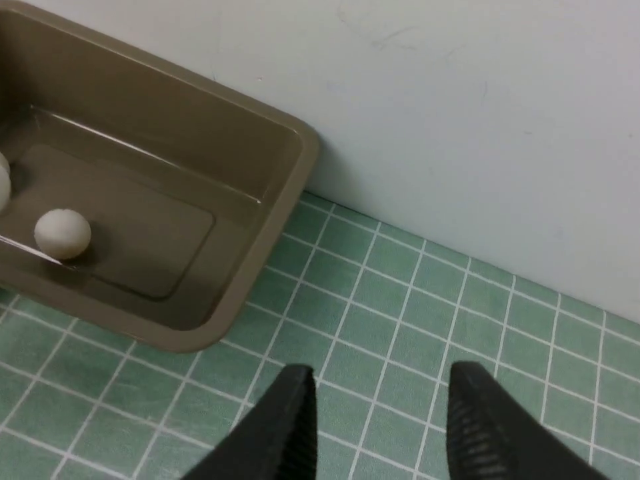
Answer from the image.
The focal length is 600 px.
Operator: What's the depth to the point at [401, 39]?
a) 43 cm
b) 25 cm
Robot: a
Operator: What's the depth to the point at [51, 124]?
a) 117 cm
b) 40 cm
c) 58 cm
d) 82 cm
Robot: c
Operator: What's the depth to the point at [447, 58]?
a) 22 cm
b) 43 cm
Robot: b
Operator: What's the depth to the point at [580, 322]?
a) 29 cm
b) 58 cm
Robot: b
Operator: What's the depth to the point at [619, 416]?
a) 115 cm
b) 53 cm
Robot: b
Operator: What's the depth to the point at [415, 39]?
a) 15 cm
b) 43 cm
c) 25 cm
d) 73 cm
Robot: b
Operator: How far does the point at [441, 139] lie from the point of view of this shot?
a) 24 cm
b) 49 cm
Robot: b
